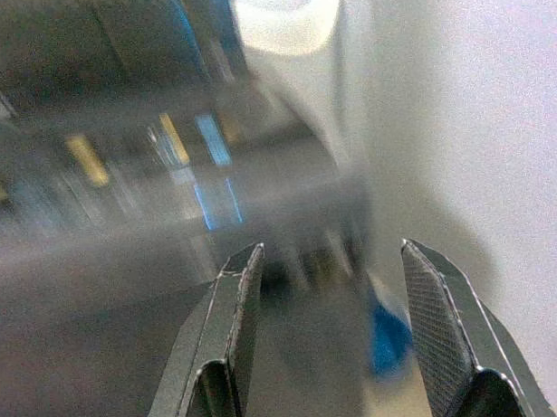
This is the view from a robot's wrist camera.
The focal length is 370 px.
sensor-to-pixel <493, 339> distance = 6.9 centimetres
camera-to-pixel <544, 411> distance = 6.3 centimetres
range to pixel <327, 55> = 86.2 centimetres
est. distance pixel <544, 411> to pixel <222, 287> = 6.6 centimetres
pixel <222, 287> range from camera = 8.6 centimetres
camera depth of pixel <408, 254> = 10.2 centimetres
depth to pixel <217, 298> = 8.2 centimetres
